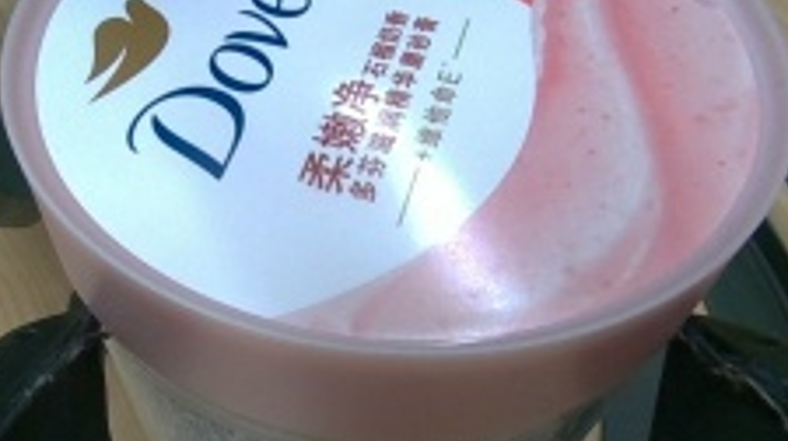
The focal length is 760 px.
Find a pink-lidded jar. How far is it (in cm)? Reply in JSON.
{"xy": [404, 138], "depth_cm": 7.4}
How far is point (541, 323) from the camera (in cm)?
6.3
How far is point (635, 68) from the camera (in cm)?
7.9
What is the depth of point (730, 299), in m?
0.236
